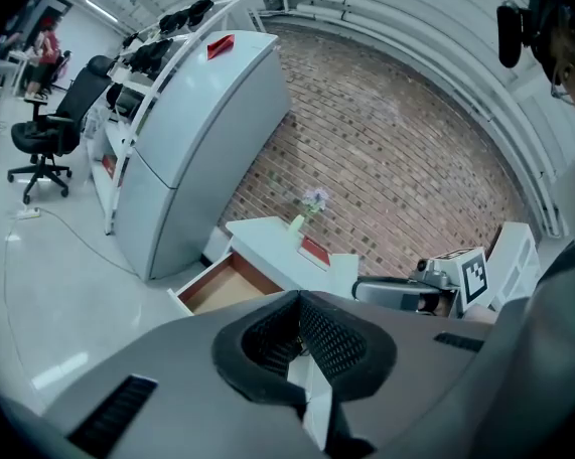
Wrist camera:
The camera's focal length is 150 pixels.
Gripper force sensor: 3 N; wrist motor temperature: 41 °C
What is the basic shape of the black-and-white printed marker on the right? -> Square
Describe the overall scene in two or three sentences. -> A tilted wide-angle view shows an indoor workspace with a brick-patterned wall, a tall pale refrigerator-like cabinet and a glossy light floor. A white unit with an open drawer stands near the wall, and a black office chair is off to the left. A grey gripper with black textured fingers fills the foreground.
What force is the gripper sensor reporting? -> 3 N
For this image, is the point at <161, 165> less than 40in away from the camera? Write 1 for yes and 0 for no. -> 1
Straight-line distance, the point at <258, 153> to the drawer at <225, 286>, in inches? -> 39.7
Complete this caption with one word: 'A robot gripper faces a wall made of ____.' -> Brick
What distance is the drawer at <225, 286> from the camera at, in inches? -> 25.6
